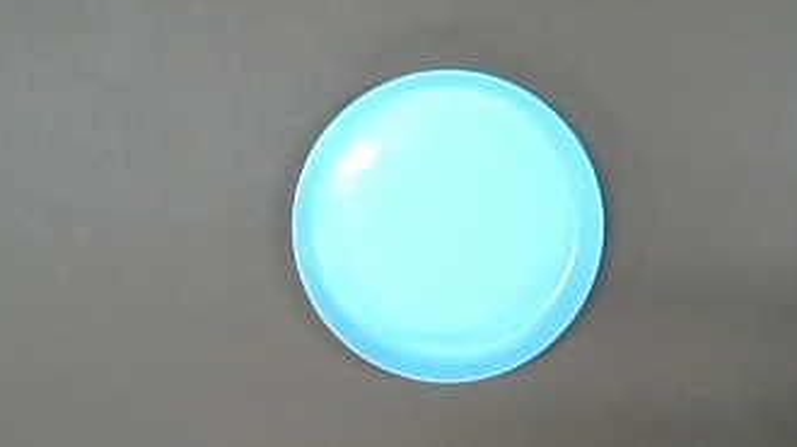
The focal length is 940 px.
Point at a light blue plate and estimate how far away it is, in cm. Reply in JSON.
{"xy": [448, 225], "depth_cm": 57.4}
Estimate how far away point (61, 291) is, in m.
0.59
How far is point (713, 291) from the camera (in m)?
0.59
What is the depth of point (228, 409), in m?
0.60
